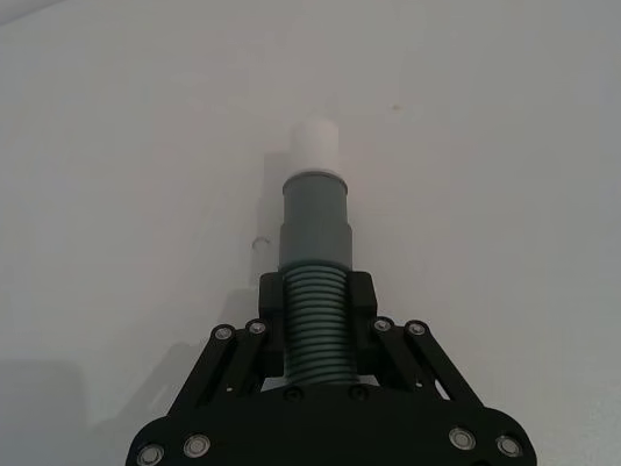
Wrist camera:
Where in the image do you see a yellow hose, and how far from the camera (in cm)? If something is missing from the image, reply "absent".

absent

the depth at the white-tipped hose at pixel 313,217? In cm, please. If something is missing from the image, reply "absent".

roughly 16.8 centimeters

